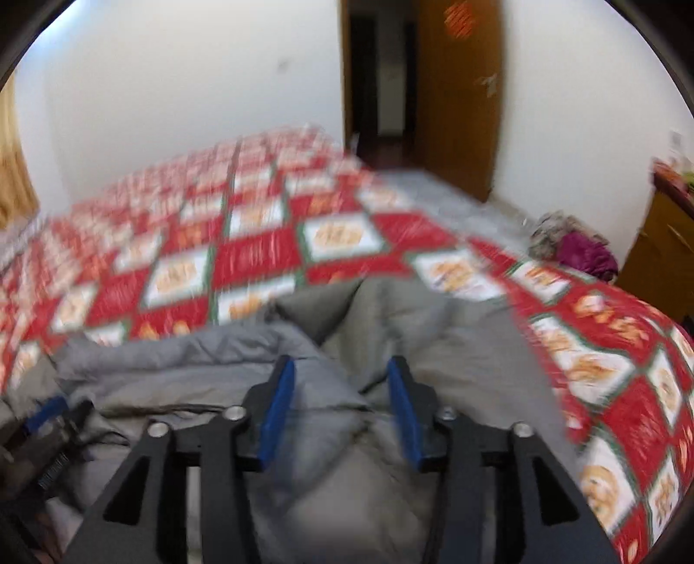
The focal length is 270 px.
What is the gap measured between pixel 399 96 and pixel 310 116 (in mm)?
2145

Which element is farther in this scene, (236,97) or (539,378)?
(236,97)

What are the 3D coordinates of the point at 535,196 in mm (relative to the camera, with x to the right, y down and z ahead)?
(1185, -608, 1213)

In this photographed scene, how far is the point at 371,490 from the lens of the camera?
8.9 centimetres

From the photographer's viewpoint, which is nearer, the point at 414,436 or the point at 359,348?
the point at 414,436

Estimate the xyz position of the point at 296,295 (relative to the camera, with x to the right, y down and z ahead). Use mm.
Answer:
(-26, -1, 164)

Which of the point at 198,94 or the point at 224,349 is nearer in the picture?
the point at 224,349

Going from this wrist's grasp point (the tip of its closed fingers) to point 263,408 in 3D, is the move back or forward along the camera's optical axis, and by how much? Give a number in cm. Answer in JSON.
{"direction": "back", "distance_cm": 4.8}

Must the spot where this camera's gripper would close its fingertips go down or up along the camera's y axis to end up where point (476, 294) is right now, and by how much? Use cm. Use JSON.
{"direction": "up", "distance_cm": 3.9}

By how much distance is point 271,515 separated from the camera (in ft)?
0.259

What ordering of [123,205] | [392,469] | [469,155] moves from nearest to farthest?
[392,469], [123,205], [469,155]

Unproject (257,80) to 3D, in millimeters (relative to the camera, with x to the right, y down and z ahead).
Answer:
(-521, -1388, 1233)

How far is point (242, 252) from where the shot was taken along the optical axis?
263 millimetres

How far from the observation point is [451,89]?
139.3cm

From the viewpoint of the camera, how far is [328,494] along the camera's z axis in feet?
0.286

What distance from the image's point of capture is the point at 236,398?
11.5 cm

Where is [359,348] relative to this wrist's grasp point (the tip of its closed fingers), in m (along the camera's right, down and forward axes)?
(0.010, -0.009, 0.015)

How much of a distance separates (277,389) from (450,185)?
2.198 metres

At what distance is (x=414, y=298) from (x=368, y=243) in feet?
0.388

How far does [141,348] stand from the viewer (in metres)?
0.140

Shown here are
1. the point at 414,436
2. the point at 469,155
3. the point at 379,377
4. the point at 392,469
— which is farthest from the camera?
the point at 469,155

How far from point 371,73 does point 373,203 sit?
333.2 centimetres

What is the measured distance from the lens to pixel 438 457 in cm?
6.2

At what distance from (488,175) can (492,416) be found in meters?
1.907

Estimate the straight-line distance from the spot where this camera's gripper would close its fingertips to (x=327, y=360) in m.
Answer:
0.010

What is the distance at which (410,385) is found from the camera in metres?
0.094

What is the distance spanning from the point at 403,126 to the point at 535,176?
2.556m
